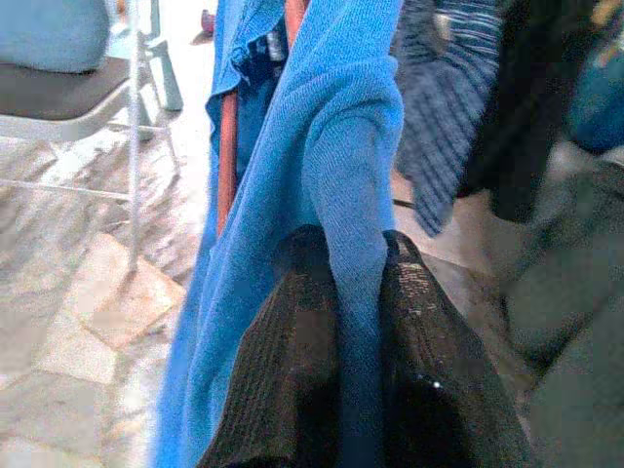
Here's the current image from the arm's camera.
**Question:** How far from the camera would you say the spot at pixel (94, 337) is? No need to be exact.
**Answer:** 34 inches

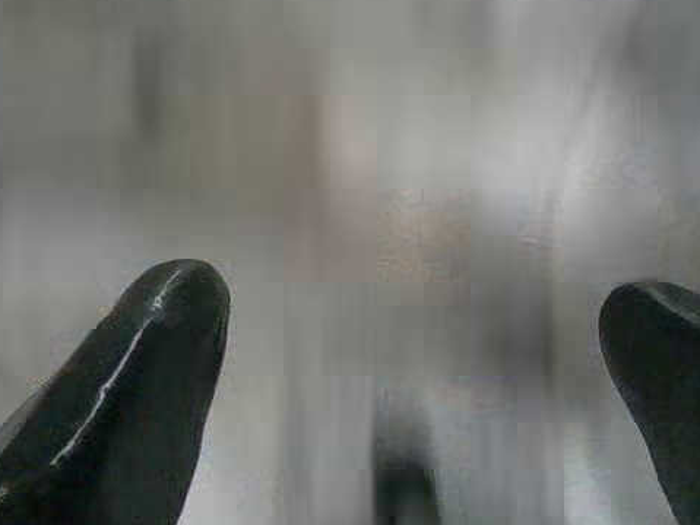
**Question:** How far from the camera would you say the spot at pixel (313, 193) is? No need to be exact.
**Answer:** 32 inches

